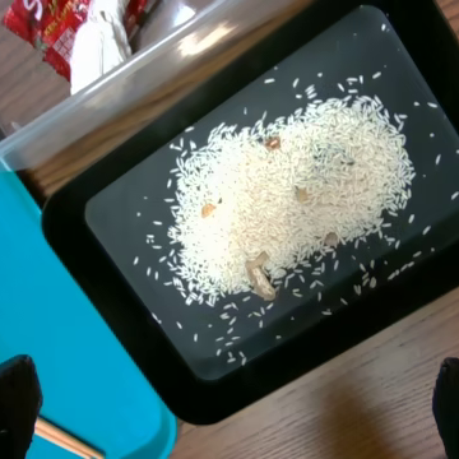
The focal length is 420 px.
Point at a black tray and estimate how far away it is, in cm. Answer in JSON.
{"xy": [344, 40], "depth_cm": 27.0}
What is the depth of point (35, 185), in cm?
30.7
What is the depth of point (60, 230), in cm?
28.2
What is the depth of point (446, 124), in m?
0.273
